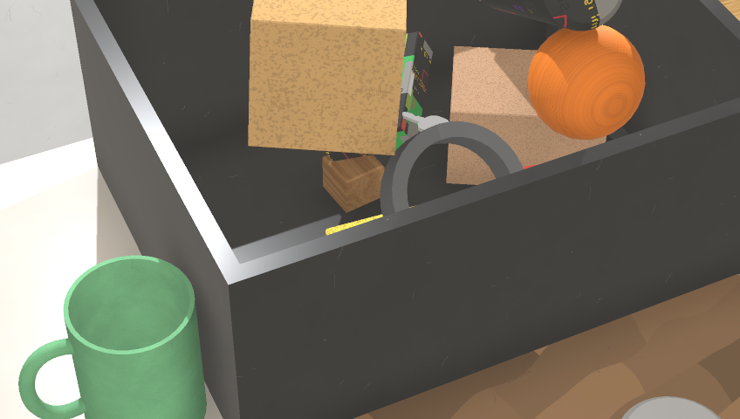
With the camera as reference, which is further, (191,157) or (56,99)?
(56,99)

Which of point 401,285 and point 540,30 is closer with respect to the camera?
point 401,285

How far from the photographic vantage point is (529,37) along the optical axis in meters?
1.27

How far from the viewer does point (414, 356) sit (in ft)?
3.23

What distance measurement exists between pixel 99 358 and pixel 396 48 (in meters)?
0.26

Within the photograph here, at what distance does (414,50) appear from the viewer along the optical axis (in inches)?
43.74

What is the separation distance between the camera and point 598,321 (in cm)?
105.3

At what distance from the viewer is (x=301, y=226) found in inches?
44.08

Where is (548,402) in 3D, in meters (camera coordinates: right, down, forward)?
(0.119, 0.128, 1.011)

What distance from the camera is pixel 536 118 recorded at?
109.8 centimetres

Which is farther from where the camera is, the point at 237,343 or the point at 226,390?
the point at 226,390

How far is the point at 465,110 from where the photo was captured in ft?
3.61

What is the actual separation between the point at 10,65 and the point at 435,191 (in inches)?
15.85

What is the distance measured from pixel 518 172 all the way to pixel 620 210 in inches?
3.61

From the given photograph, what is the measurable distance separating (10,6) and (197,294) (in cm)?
42.4

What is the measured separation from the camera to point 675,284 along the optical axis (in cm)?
106.5

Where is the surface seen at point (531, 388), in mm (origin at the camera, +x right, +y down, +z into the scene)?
(108, 120, 1019)
